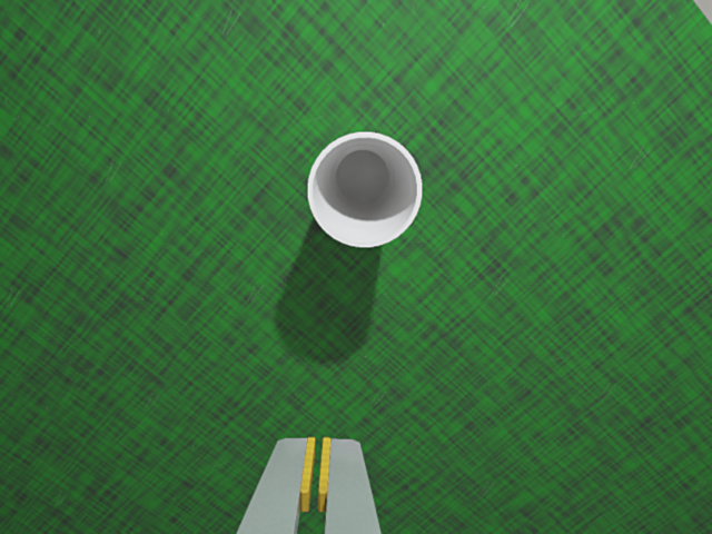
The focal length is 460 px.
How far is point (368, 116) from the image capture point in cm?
40.5

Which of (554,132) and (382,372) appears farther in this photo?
(382,372)

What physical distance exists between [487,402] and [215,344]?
0.947 ft

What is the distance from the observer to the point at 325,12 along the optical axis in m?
0.382

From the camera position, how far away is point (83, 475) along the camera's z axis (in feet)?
1.670

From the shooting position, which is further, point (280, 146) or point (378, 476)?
point (378, 476)

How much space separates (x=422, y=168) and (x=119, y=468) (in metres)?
0.456

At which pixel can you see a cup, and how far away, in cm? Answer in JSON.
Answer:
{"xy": [364, 189], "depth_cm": 41.9}

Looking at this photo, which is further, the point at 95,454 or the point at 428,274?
the point at 95,454

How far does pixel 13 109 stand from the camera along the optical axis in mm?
403

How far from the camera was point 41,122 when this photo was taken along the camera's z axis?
0.406 meters

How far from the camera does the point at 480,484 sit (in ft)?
1.681

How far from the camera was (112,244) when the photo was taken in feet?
1.432

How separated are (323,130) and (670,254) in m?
0.348

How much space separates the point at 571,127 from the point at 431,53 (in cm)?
14.0

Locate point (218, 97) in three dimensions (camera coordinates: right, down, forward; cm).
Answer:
(-12.0, -14.8, 40.0)

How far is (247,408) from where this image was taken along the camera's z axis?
48.6cm

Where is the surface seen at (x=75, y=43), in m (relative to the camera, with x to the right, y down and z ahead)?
(-0.237, -0.188, 0.389)
